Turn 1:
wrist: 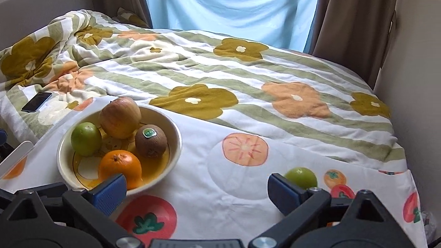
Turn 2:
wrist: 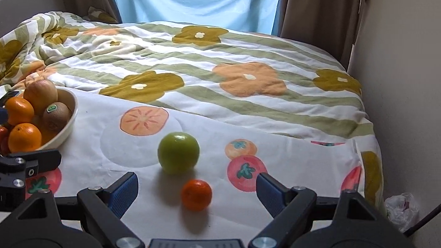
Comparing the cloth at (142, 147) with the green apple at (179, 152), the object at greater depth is the cloth.
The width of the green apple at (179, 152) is 5.4cm.
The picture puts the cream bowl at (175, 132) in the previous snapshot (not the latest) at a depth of 36.4cm.
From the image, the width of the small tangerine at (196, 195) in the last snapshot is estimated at 3.7cm.
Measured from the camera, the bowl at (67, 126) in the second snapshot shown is 32.1cm away.
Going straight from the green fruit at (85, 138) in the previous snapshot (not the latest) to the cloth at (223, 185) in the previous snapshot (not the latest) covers 21.8cm.
